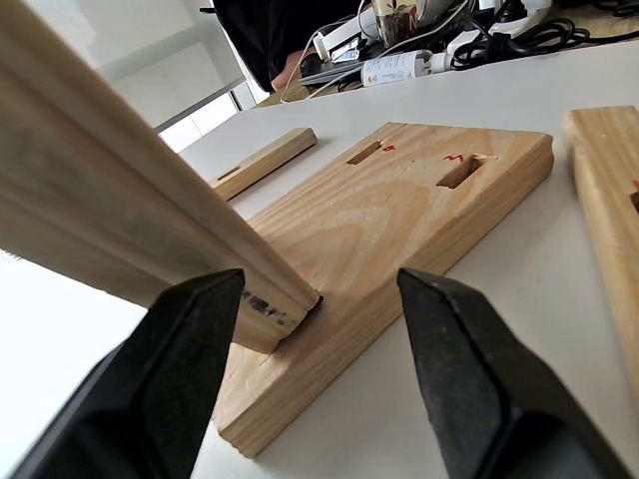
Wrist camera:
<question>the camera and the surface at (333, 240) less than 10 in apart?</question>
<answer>yes</answer>
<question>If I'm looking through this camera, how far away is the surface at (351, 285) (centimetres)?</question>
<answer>The surface at (351, 285) sits about 15 cm away.</answer>
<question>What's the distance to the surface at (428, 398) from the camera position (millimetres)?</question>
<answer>79 mm or so.</answer>
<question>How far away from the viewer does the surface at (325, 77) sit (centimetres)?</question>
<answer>Looks like 60 cm.</answer>
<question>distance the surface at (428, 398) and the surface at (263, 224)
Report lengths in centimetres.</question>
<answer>Roughly 17 cm.</answer>
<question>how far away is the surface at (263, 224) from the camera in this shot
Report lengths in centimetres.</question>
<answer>About 22 cm.</answer>
